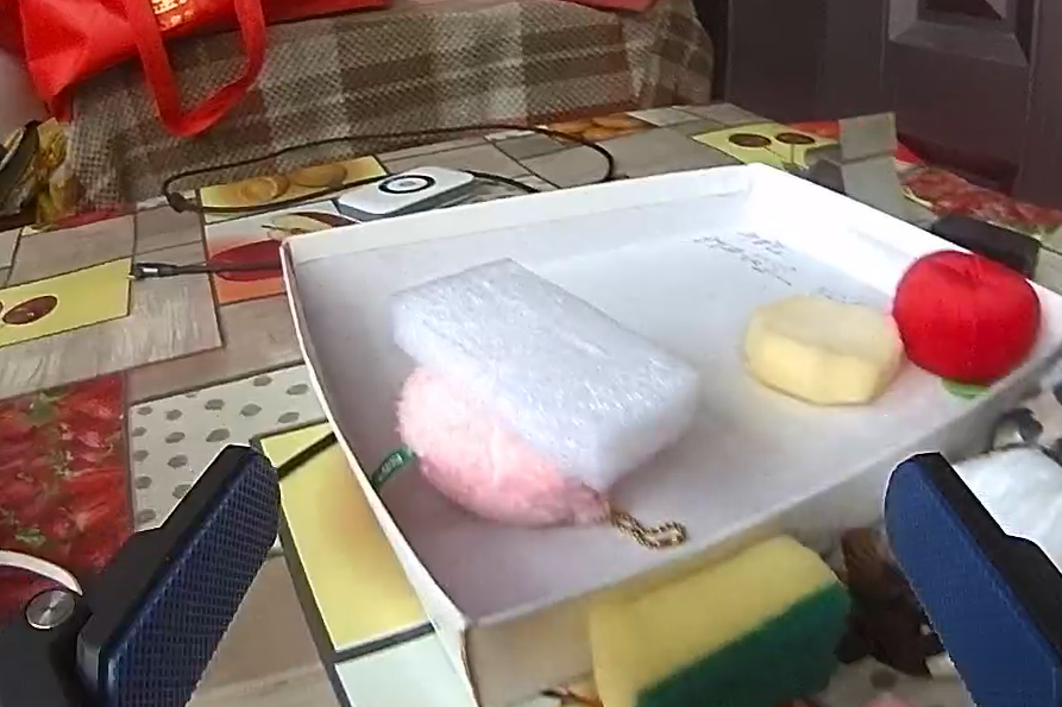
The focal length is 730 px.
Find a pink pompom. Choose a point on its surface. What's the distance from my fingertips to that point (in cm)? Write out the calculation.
Where the fingertips would meet: at (580, 450), depth ~ 13.1 cm
Pink pompom: at (471, 452), depth ~ 20.5 cm
Forward = object depth - fingertip depth = 20.5 - 13.1 = 7.4 cm
Right of the fingertips ~ -3.2 cm
Down from the fingertips ~ 2.1 cm
Straight-line distance = sqrt(forward**2 + right**2 + down**2) = sqrt(7.4**2 + (-3.2)**2 + 2.1**2) = 8.3 cm
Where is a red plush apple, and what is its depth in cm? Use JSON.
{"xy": [966, 314], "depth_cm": 27.1}
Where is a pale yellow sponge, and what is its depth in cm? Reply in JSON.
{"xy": [822, 349], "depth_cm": 27.1}
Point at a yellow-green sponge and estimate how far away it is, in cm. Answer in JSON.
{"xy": [727, 651], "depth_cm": 13.6}
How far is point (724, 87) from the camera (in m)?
0.888
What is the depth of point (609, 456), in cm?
18.2
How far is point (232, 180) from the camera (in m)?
0.598
